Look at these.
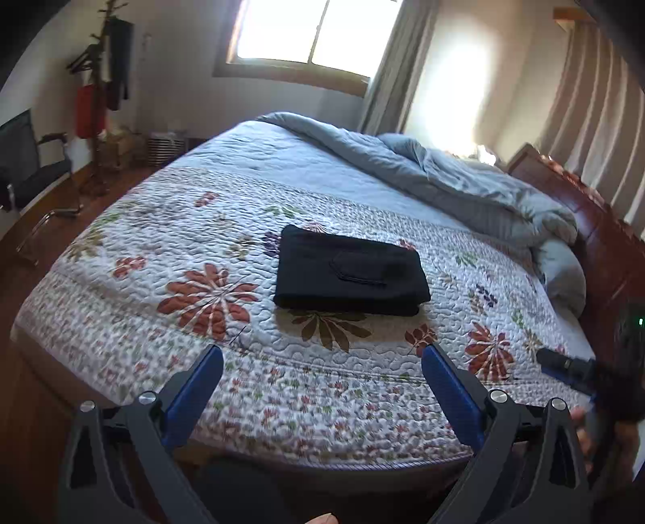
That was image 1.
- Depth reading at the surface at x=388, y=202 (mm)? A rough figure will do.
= 941
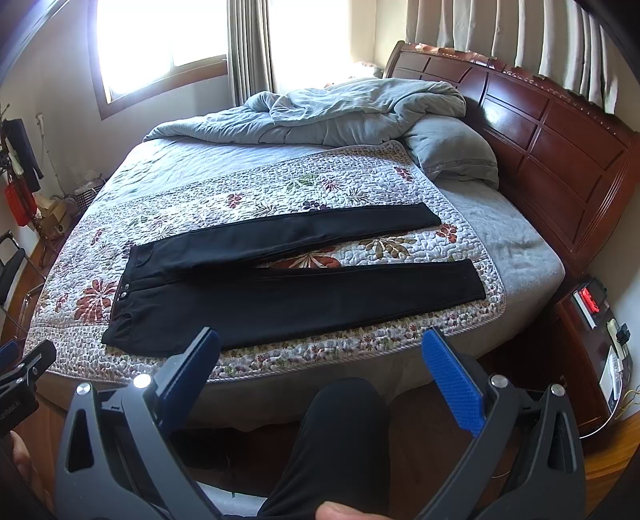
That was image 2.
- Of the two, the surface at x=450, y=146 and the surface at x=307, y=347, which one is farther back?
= surface at x=450, y=146
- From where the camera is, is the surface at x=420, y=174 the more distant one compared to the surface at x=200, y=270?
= yes
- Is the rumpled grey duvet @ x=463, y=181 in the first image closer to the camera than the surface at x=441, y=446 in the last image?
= no
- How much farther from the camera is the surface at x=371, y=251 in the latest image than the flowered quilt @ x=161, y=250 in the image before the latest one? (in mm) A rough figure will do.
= 116
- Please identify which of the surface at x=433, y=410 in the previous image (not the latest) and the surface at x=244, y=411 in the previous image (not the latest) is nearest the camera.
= surface at x=244, y=411 in the previous image (not the latest)
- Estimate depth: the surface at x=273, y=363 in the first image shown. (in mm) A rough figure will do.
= 357
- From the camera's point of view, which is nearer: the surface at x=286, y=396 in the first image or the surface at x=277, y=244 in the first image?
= surface at x=286, y=396 in the first image
